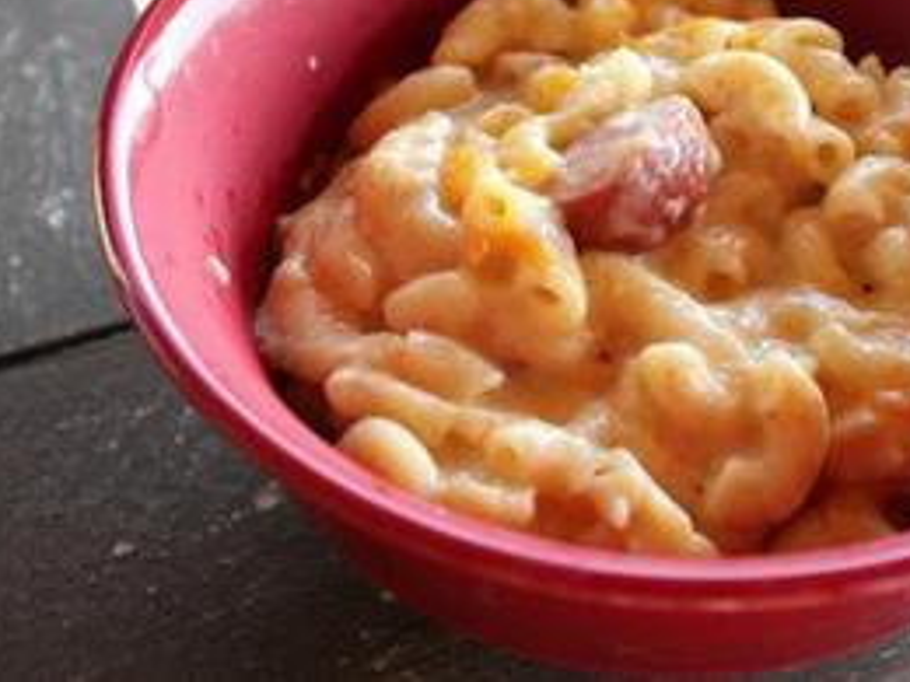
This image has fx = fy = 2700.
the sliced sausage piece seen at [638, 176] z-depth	38 centimetres
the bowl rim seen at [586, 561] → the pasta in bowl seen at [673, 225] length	8 centimetres
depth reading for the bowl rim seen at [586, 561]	31 centimetres
